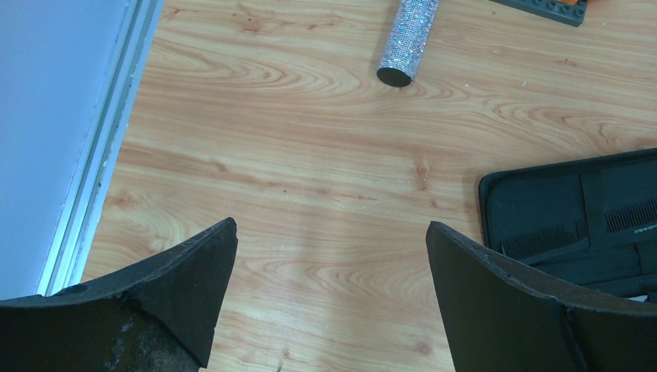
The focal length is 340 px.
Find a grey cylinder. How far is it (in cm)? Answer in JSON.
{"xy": [402, 52], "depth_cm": 33.8}
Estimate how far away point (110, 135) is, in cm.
39.0
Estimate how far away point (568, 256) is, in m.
0.32
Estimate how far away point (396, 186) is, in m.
0.35
